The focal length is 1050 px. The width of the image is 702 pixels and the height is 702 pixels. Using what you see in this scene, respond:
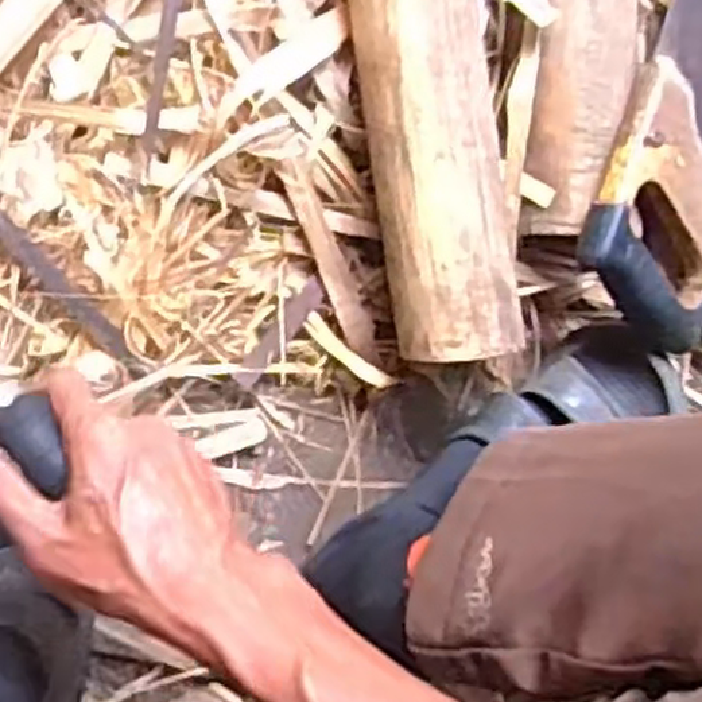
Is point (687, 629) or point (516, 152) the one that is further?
point (516, 152)

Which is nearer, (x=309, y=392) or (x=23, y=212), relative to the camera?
(x=23, y=212)

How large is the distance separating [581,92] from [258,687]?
1.290 ft

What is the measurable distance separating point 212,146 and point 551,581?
294 millimetres

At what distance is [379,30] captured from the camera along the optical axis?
0.573m

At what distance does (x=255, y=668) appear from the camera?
0.403m

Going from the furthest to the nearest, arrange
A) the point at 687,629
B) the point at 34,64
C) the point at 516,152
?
the point at 516,152, the point at 34,64, the point at 687,629

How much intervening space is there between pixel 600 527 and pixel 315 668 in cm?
15.1

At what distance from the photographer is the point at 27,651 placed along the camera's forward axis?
0.543m

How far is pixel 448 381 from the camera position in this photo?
68.4 centimetres

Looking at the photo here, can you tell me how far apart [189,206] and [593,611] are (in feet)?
1.025

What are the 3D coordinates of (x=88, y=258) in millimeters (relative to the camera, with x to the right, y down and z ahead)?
(-151, -54, 598)

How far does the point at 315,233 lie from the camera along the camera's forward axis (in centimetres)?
62.7

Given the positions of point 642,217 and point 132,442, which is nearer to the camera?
point 132,442

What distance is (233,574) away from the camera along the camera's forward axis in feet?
1.409

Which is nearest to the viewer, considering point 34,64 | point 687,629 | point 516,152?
point 687,629

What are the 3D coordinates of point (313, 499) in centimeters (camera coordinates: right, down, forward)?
(-2.3, 9.1, 66.7)

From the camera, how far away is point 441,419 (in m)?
0.674

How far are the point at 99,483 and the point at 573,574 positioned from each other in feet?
0.690

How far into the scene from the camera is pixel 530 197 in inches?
24.90

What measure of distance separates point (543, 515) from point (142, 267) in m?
0.268

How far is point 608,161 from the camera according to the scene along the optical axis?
2.028 ft

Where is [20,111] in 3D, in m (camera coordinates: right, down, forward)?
(-0.185, -0.134, 0.575)
